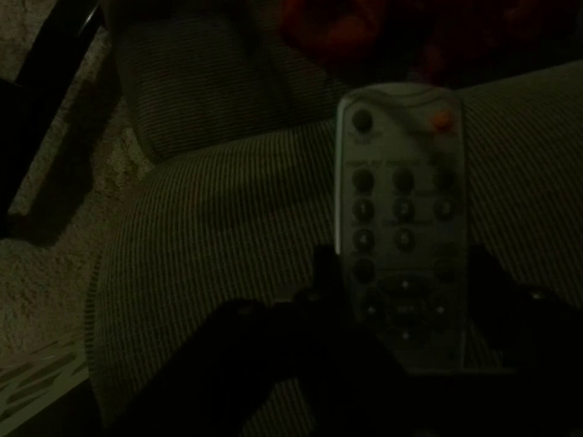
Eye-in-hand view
### From the camera, how far is the black stand leg at (x=31, y=121)? Answer in a sentence.
Along the camera's viewing axis, the black stand leg at (x=31, y=121) is 94.1 cm out.

### how far the grey remote control at (x=402, y=194) from the black stand leg at (x=31, y=121)
Answer in a sentence.
The segment joining the grey remote control at (x=402, y=194) and the black stand leg at (x=31, y=121) has a length of 98.4 cm.

### How far off is the grey remote control at (x=402, y=194) from whoever took this picture? Answer in a sentence.
The range from the camera to the grey remote control at (x=402, y=194) is 15.6 cm.

